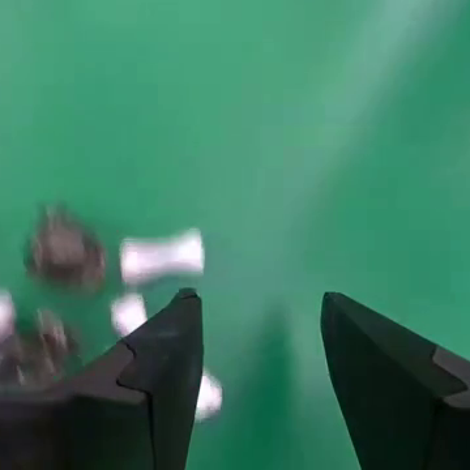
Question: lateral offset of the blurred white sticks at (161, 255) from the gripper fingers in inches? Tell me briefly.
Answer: Looks like 1.2 inches to the left.

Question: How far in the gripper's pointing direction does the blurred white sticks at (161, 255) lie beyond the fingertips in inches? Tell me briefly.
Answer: That'd be 1.1 inches.

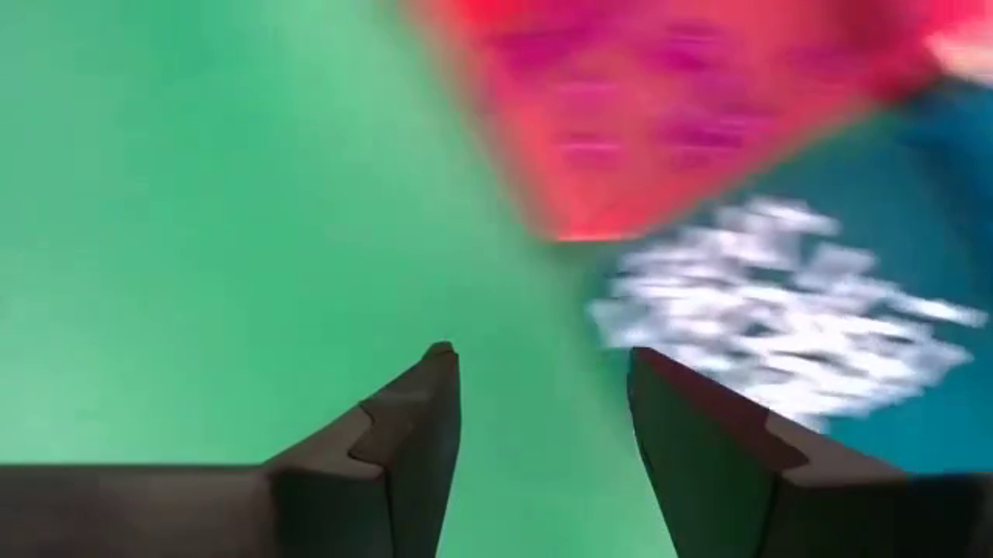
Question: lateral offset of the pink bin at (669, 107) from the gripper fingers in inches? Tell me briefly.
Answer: Looks like 2.9 inches to the right.

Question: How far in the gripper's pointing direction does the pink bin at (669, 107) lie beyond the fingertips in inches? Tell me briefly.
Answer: That'd be 6.7 inches.

